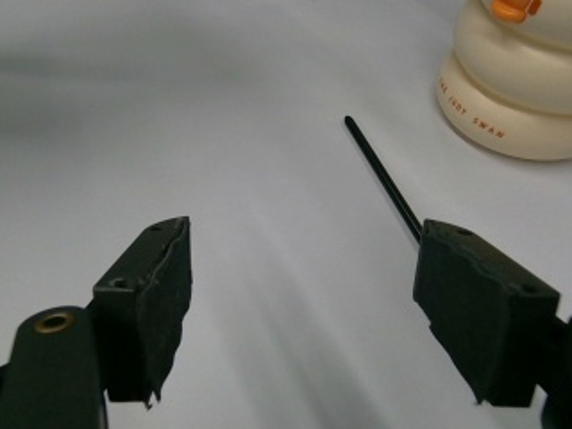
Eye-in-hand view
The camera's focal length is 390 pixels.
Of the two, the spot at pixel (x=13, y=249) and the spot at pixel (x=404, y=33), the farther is the spot at pixel (x=404, y=33).
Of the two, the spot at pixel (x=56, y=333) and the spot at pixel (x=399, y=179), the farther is the spot at pixel (x=399, y=179).
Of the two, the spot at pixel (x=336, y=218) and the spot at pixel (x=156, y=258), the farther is the spot at pixel (x=336, y=218).
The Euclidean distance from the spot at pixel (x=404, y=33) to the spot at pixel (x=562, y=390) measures 29.4 cm.
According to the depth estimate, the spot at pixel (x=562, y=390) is 6.3 cm from the camera.
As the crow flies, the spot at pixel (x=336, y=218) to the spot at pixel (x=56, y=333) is 15.9 cm.
